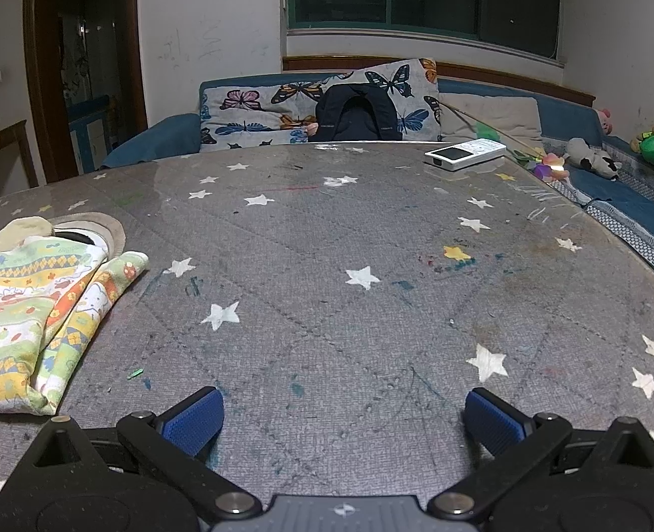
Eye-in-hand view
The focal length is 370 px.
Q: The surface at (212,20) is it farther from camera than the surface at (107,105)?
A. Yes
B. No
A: B
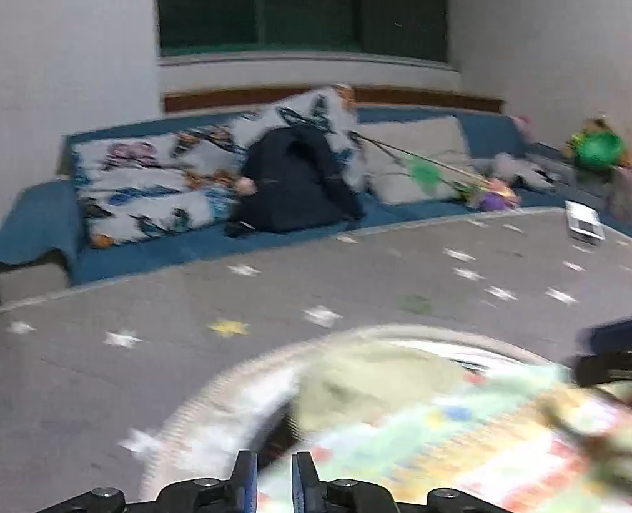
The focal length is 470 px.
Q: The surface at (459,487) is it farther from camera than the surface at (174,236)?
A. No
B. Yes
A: A
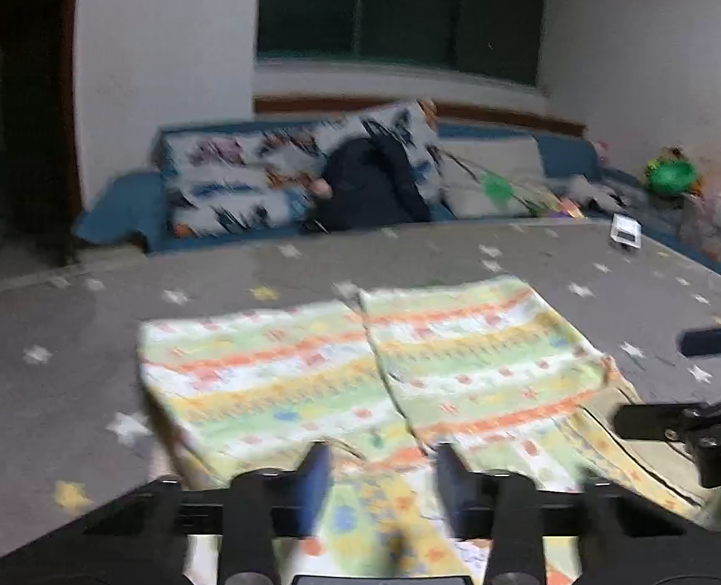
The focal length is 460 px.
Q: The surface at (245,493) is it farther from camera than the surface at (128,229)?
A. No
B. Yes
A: A
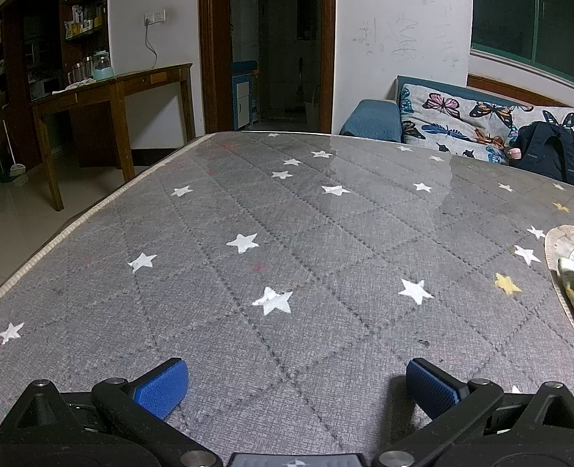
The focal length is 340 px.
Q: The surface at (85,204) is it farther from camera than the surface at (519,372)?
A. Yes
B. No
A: A
